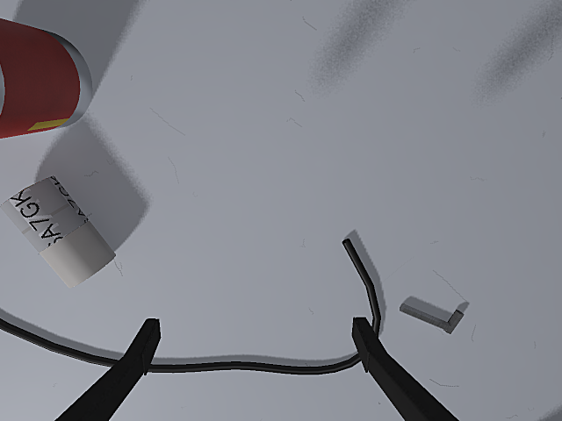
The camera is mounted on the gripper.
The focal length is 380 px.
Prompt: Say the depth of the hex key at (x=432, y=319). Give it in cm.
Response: ~26.3 centimeters

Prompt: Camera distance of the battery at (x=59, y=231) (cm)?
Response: ~21.3 centimeters

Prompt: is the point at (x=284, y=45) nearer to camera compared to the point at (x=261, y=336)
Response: yes

